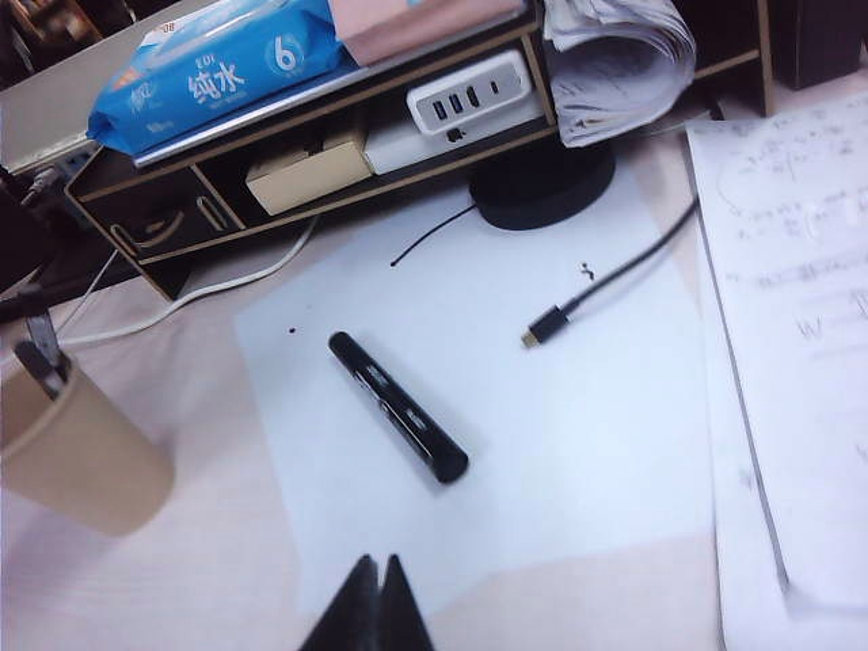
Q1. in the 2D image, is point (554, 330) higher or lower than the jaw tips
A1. higher

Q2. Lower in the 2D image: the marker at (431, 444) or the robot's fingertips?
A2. the robot's fingertips

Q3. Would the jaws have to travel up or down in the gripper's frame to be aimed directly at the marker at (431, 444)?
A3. down

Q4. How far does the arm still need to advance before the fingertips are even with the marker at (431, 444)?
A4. 15.8 centimeters

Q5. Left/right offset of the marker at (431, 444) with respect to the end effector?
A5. right: 0.1 centimeters

